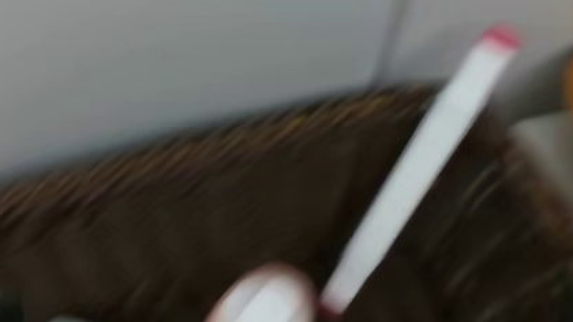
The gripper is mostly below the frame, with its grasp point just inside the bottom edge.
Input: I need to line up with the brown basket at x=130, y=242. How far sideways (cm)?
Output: left by 6.4 cm
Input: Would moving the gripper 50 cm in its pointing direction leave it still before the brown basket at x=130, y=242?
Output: nope
